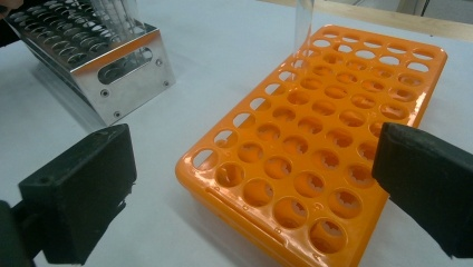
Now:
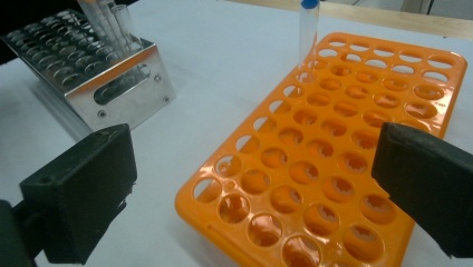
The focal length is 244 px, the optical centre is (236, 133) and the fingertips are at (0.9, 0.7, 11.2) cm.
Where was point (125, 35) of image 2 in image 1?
[129, 19]
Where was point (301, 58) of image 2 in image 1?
[296, 46]
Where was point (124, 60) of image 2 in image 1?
[127, 42]
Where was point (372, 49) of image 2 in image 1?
[362, 41]
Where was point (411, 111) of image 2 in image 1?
[394, 96]
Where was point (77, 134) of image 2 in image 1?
[78, 114]
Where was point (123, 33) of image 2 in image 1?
[127, 18]
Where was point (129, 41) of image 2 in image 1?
[133, 25]
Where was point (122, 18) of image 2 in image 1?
[127, 2]
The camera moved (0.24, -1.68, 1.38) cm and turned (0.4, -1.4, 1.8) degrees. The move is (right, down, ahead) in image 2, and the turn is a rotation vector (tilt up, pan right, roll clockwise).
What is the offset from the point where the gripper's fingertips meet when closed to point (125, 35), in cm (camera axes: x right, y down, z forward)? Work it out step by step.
In image 1: (129, 19)
Lens distortion: small
Without the rotation = (129, 19) rotated by (-0.4, 1.4, -1.8) degrees = (133, 26)
Parallax in y = 26 - 35 = -9 px, too small to triangulate
Depth by eye: about 25.0 cm
Right of the camera: about -11.5 cm
Down from the camera: about -10.2 cm
Offset = (right, down, depth) - fingertips = (-11.5, -10.2, 25.0) - (0.9, 0.7, 11.2) = (-12.4, -10.9, 13.8) cm
Between the fingers? no
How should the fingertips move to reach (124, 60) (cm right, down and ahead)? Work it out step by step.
In image 1: (127, 42)
Lens distortion: small
Without the rotation = (127, 42) rotated by (-0.4, 1.4, -1.8) degrees = (132, 48)
Parallax in y = 48 - 60 = -12 px
Pixels from centre = 48 - 133 = -85 px
Depth = (focal length * move down - pixels from centre * move ahead) / parallax = (244 * (-1.68) - (-85) * 1.38) / (-12) = (-409.92 - (-117.3)) / (-12) = -292.62 / (-12) = 24.4 cm
Right of the camera = (x - centre x) * depth / focal length = (124 - 236) * 24.4 / 244 = -11.2 cm
Down from the camera = (y - centre y) * depth / focal length = (60 - 133) * 24.4 / 244 = -7.3 cm
Offset = (right, down, depth) - fingertips = (-11.2, -7.3, 24.4) - (0.9, 0.7, 11.2) = (-12.1, -8.0, 13.2) cm
Between the fingers? no
